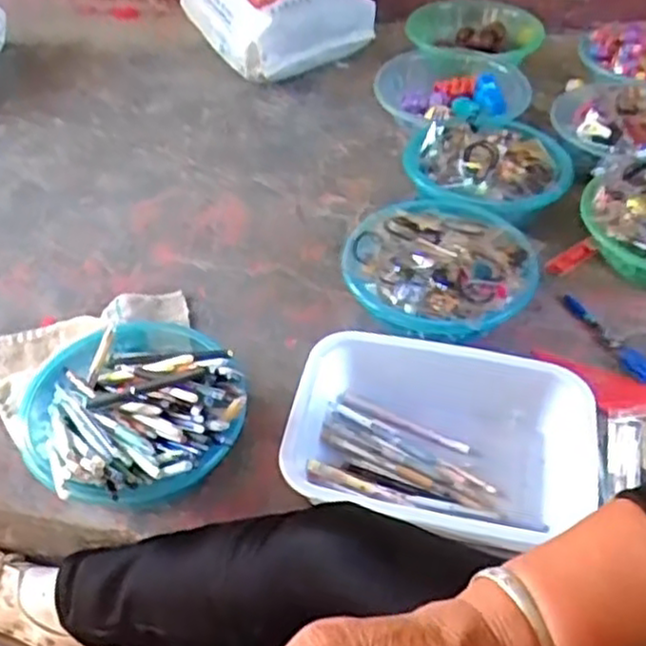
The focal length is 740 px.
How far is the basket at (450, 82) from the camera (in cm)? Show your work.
Edges: (373, 88), (531, 88)
True span ≈ 25.8 cm
Apparent span = 531 - 373 = 158 px
Distance from the camera = focal length × true span / apparent span = 740 × 25.8 / 158 = 120.8 cm
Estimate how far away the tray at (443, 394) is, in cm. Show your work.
Edges: (293, 400), (600, 477)
True span ≈ 32.0 cm
Apparent span = √((600 - 293)² + (477 - 400)²) = 317 px
Distance from the camera = focal length × true span / apparent span = 740 × 32.0 / 317 = 74.7 cm
